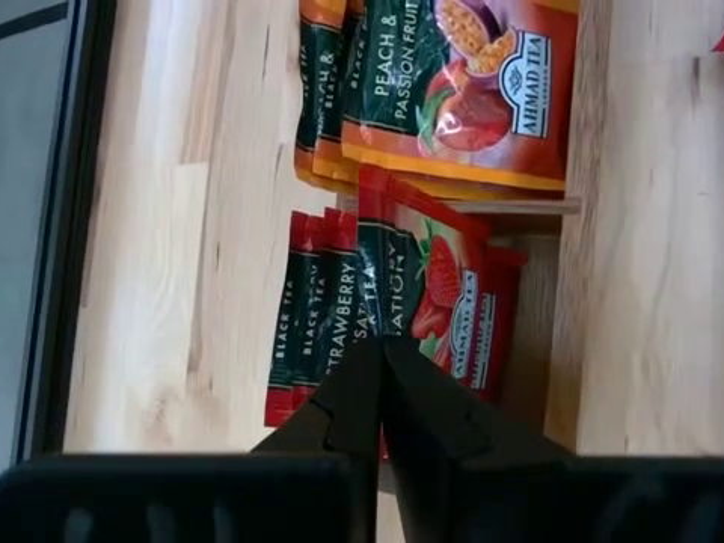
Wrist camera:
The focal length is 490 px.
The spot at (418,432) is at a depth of 72mm.
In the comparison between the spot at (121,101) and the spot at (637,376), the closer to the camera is the spot at (637,376).
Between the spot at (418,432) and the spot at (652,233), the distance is 136mm.
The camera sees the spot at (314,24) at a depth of 152mm.
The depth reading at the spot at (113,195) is 289mm.
